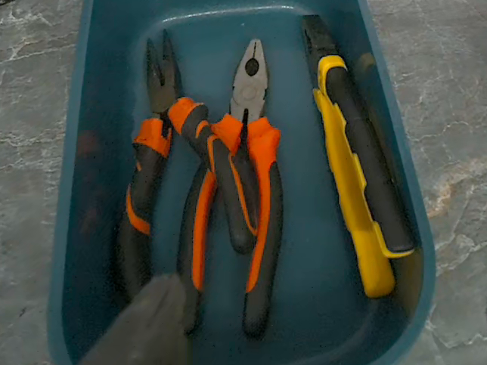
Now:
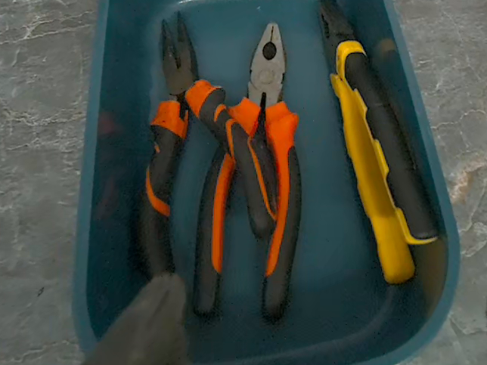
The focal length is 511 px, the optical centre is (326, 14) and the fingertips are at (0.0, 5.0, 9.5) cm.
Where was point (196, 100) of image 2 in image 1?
[178, 118]
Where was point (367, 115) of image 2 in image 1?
[347, 130]
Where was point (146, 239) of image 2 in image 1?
[125, 258]
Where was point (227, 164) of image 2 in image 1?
[209, 181]
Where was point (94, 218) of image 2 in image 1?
[72, 239]
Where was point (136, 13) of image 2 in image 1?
[120, 32]
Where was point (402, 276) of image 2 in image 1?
[382, 290]
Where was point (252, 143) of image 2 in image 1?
[234, 160]
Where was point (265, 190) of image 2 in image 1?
[246, 206]
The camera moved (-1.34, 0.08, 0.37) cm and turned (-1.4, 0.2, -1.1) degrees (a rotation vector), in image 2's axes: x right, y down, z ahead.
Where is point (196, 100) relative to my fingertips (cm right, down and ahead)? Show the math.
In image 1: (178, 118)
Lens distortion: small
With the camera's turn undone = (178, 118) rotated by (1.4, -0.2, 1.1) degrees = (175, 102)
Shift in x = 175 - 196 = -21 px
Pixels from centre = 175 - 326 = -151 px
Depth = (focal length · move right - pixels from centre · move ahead) / shift = (511 · (-1.34) - (-151) · 0.37) / (-21) = (-684.74 - (-55.87)) / (-21) = -628.87 / (-21) = 29.9 cm
Right of the camera ≈ -7.6 cm
Down from the camera ≈ 4.8 cm
From the fingertips = (right, down, depth) - fingertips = (-7.6, 4.8, 29.9) - (0.0, 5.0, 9.5) = (-7.6, -0.2, 20.4) cm
Would the fingertips close on that exact spot? no
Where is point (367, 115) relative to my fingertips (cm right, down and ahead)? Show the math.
In image 1: (347, 130)
Lens distortion: small
With the camera's turn undone = (347, 130) rotated by (1.4, -0.2, 1.1) degrees = (343, 117)
Shift in x = 343 - 367 = -24 px
Pixels from centre = 343 - 326 = 17 px
Depth = (focal length · move right - pixels from centre · move ahead) / shift = (511 · (-1.34) - 17 · 0.37) / (-24) = (-684.74 - 6.29) / (-24) = -691.03 / (-24) = 28.8 cm
Right of the camera ≈ 2.4 cm
Down from the camera ≈ 5.4 cm
From the fingertips = (right, down, depth) - fingertips = (2.4, 5.4, 28.8) - (0.0, 5.0, 9.5) = (2.4, 0.4, 19.3) cm
Would the fingertips close on that exact spot? no
